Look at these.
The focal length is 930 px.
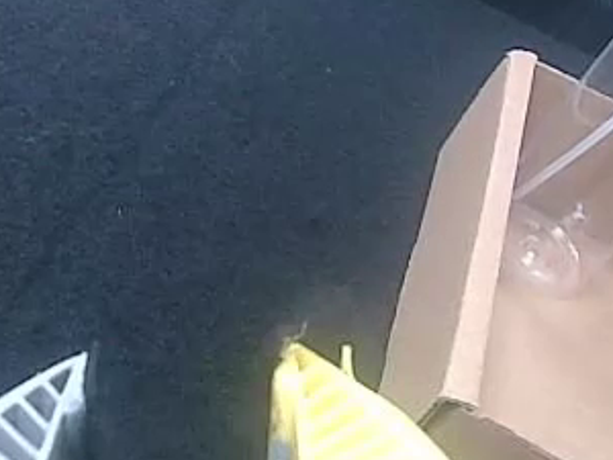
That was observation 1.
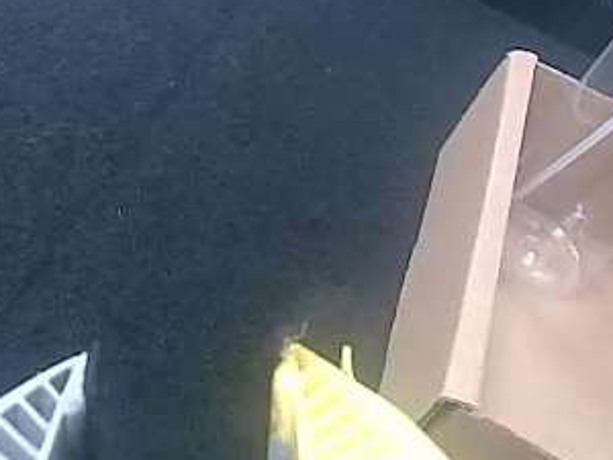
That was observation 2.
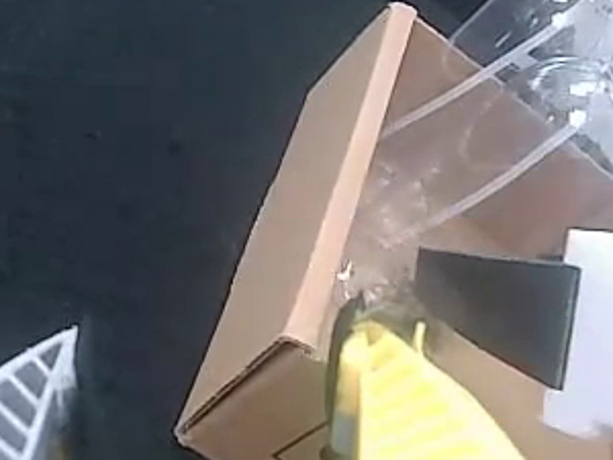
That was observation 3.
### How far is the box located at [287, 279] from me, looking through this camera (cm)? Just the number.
19.8

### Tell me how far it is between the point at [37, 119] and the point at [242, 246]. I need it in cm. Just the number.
6.5

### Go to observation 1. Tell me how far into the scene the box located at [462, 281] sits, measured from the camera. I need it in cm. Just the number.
21.3

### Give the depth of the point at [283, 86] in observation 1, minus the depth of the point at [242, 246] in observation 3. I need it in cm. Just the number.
5.0

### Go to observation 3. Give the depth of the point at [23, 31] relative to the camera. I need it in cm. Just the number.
24.8

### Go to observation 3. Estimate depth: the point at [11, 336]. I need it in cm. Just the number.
19.7

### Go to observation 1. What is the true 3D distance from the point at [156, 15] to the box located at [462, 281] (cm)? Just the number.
14.7

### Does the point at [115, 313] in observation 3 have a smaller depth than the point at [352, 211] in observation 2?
Yes.

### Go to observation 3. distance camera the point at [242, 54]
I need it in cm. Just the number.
30.2

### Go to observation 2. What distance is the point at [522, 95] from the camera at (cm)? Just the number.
26.7

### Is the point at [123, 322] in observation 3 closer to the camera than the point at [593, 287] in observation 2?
Yes.

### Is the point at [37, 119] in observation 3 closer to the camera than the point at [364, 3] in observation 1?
Yes.

